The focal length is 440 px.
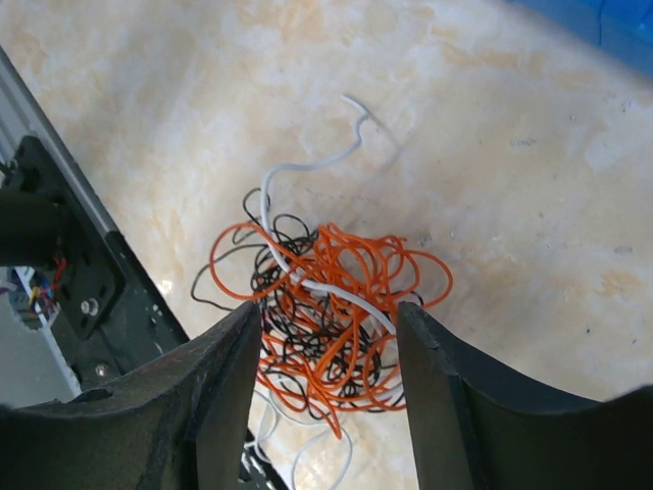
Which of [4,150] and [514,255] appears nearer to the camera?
[514,255]

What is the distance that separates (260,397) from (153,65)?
10.04 inches

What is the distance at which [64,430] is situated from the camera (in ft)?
0.14

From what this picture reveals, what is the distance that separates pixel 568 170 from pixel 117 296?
319 mm

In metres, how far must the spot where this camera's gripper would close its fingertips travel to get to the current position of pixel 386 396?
0.09

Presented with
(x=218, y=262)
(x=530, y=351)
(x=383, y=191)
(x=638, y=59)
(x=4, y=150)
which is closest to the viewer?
(x=638, y=59)

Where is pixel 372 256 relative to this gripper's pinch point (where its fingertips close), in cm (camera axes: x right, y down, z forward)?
(2.2, -1.6, 6.8)

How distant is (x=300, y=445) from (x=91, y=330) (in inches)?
7.98

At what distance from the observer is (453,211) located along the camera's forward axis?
213mm

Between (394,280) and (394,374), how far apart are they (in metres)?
0.05

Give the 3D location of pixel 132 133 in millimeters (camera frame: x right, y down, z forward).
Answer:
(-152, -87, 350)

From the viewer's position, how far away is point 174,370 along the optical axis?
0.286ft

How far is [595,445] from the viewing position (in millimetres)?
41

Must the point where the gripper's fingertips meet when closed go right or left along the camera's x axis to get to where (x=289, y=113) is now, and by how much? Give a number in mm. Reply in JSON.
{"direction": "left", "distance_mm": 24}

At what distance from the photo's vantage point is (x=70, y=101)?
39.8cm

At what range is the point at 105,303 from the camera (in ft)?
1.13

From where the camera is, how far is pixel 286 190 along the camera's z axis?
0.878 ft

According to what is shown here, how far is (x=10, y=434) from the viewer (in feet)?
0.13

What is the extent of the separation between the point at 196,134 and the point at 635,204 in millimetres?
263

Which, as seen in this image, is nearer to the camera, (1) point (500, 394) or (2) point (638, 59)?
(1) point (500, 394)

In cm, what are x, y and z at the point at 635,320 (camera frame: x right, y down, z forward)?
(12.5, 3.0, 17.3)

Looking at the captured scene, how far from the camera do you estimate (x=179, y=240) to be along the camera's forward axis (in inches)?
12.52

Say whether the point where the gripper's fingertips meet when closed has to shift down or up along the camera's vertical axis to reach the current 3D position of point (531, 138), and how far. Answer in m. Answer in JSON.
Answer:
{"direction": "up", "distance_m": 0.070}

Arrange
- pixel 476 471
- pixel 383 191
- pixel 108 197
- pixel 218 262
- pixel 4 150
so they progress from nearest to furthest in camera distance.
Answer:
pixel 476 471
pixel 383 191
pixel 218 262
pixel 108 197
pixel 4 150

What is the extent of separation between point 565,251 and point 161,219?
0.874ft

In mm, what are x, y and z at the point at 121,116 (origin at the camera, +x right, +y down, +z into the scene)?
(-163, -102, 357)

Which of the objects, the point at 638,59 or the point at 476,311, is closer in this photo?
the point at 638,59
